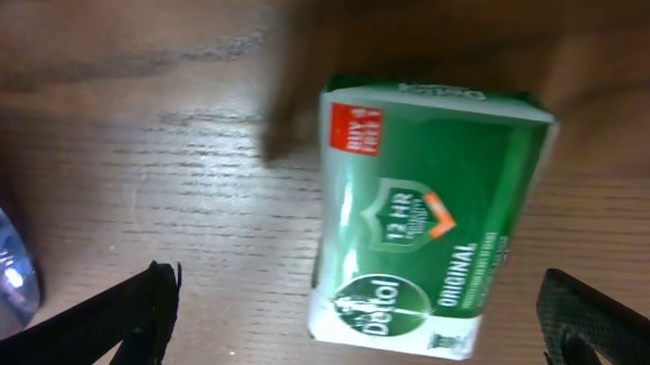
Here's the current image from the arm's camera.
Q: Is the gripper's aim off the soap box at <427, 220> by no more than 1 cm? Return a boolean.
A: false
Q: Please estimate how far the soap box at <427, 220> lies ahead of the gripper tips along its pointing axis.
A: The soap box at <427, 220> is 0.6 cm ahead.
